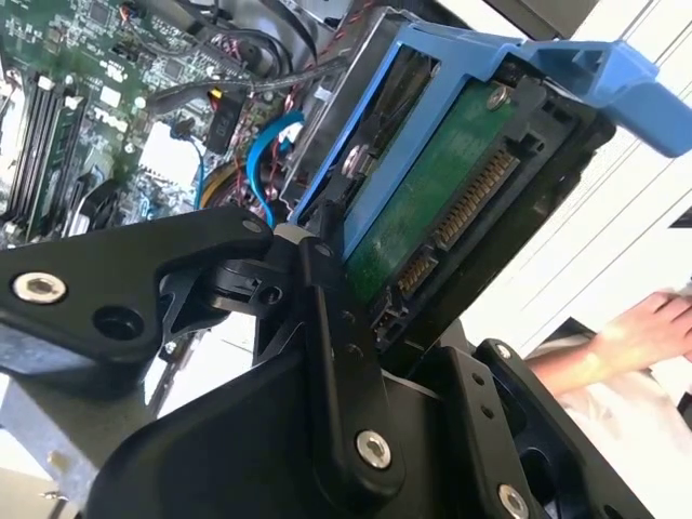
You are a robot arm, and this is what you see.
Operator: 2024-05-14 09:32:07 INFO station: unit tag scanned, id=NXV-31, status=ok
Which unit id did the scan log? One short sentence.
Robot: The scanned unit id was NXV-31.
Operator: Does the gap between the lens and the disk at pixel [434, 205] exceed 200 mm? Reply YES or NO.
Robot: NO
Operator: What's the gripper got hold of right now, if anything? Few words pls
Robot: a hard drive in a blue caddy
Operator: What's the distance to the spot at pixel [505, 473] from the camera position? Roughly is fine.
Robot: 75 mm
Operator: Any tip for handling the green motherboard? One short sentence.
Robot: Ground yourself first and hold it by the edges, without touching the chips or contacts.
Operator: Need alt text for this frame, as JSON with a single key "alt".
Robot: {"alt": "Black robot gripper at a drive in a blue bracket, beside an open computer with a green circuit board"}
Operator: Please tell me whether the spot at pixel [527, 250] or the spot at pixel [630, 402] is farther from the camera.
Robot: The spot at pixel [630, 402]
